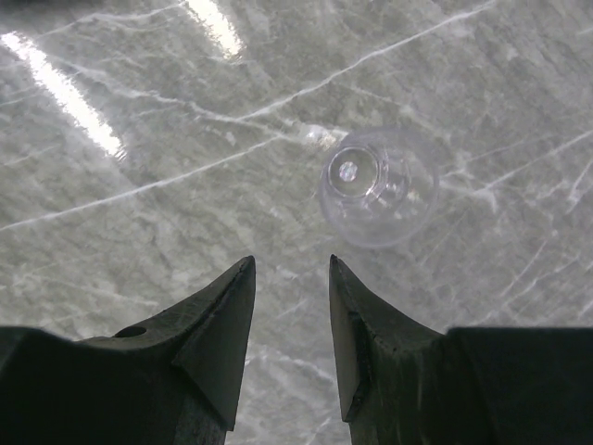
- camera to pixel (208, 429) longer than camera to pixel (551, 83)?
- No
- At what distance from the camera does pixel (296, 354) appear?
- 29.2 cm
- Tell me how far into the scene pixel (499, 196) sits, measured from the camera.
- 27.1 cm
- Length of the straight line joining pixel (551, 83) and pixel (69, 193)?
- 34.1 cm
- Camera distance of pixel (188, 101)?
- 23.6 cm
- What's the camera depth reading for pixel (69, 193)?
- 24.4 cm
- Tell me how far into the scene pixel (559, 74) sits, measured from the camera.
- 25.1 cm
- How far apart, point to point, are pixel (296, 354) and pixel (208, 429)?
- 21.7 cm
